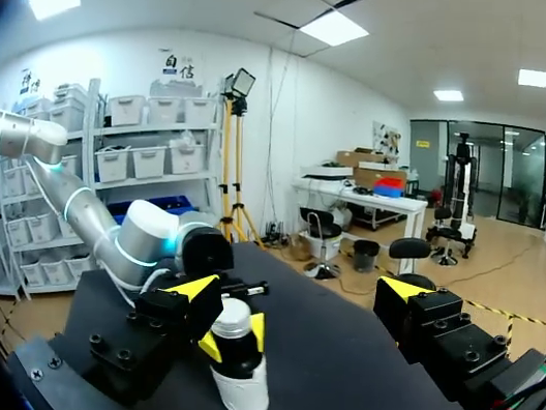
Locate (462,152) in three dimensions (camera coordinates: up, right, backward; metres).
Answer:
(0.657, 2.243, -1.818)

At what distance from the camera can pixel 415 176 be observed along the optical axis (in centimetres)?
328.0

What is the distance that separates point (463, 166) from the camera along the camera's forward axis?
73.84 inches

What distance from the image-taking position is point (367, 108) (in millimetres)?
3335

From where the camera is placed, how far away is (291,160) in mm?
2742

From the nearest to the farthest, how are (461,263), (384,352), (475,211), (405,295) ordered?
(405,295) → (384,352) → (461,263) → (475,211)

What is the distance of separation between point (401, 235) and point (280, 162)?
1.979 m

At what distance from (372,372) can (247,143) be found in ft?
7.811

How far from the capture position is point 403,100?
3.628 m

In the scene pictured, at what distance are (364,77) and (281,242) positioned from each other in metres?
2.929

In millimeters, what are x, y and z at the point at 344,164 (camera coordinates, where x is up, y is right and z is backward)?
(585, 1007, -2930)

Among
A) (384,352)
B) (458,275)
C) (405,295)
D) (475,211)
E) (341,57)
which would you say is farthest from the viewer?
(475,211)

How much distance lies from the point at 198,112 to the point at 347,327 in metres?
1.790

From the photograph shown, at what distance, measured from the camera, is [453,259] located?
1800 mm

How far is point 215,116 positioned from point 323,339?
1.823m

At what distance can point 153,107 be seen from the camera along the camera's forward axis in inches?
55.94

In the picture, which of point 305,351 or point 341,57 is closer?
point 305,351

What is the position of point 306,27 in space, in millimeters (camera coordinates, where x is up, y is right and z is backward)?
(1849, 273, -1693)

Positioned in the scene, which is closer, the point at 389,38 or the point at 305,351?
the point at 305,351

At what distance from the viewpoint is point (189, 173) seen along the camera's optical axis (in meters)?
1.669

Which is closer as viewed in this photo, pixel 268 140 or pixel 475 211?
pixel 268 140

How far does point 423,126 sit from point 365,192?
380.3cm

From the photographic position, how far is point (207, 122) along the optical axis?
1.691 metres
